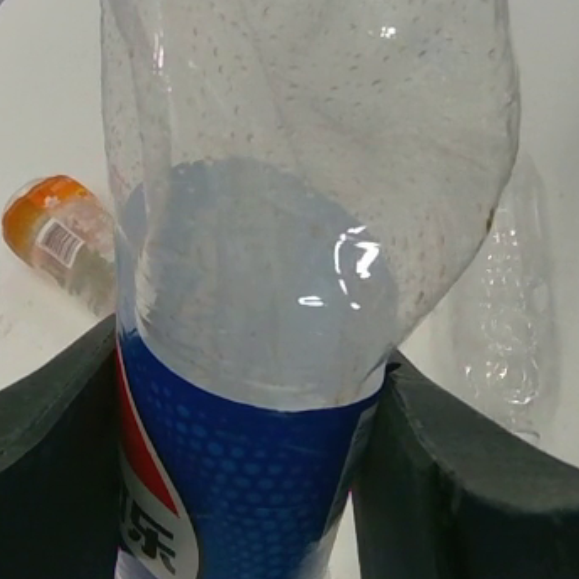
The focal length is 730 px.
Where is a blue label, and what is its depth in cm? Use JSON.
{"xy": [233, 467], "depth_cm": 10.8}
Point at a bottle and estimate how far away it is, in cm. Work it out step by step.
Position in the image: (59, 229)
Opposite edges: (45, 275), (100, 203)
Span in pixels = √((100 − 45)² + (275 − 203)²) = 91 px
True span ≈ 6.2 cm
Depth = focal length × true span ÷ span in pixels = 730 × 6.2 ÷ 91 = 49.7 cm
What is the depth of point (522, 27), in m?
0.612
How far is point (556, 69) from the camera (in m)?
0.584
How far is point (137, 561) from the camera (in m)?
0.128
